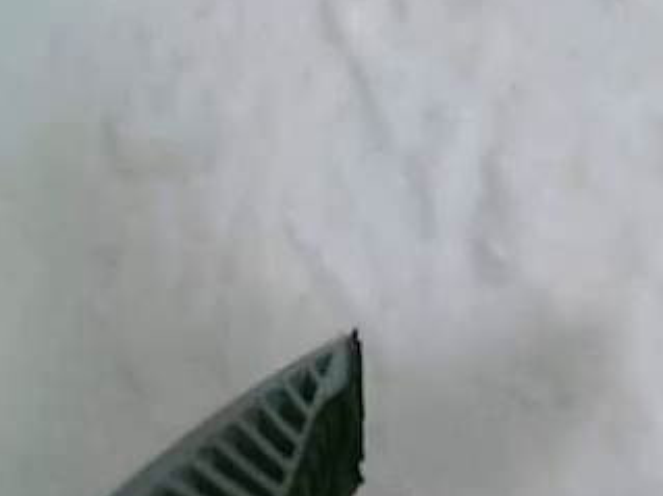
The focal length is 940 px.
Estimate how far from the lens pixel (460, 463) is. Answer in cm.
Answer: 15.3
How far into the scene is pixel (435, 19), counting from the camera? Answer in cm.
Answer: 16.6
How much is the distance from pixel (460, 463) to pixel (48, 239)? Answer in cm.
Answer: 8.8
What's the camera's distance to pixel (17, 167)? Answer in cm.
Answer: 18.9
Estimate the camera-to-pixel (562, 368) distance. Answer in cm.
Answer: 15.0
